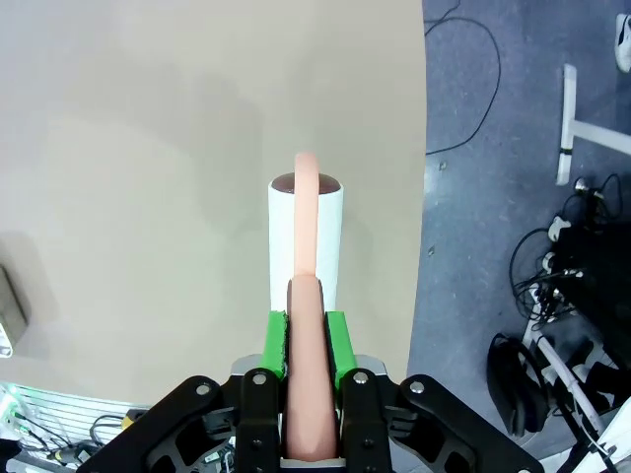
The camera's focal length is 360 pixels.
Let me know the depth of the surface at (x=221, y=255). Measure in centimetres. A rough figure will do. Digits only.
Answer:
35
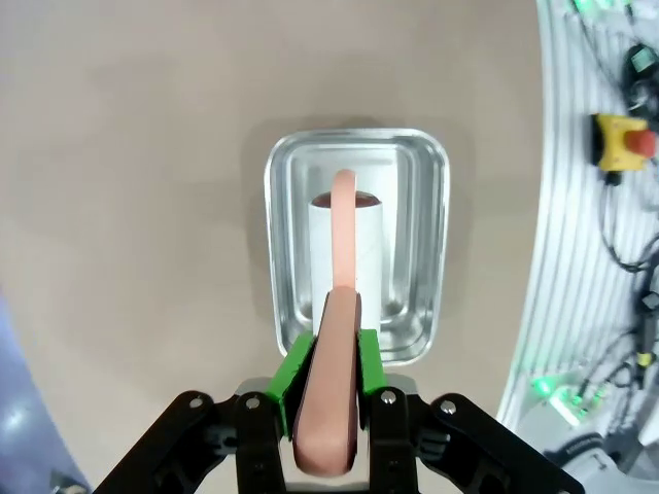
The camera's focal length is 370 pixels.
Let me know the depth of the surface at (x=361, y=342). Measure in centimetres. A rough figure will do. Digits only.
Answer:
14
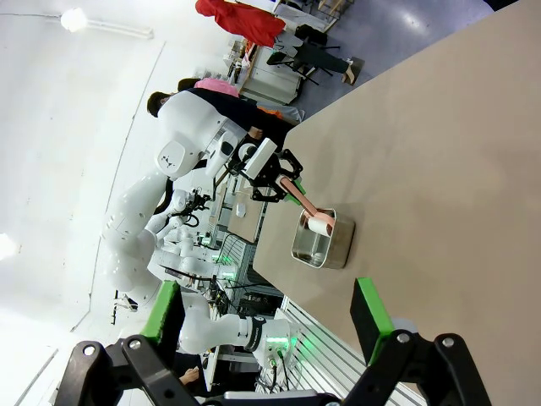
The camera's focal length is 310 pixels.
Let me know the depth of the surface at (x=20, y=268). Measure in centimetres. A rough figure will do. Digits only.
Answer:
321
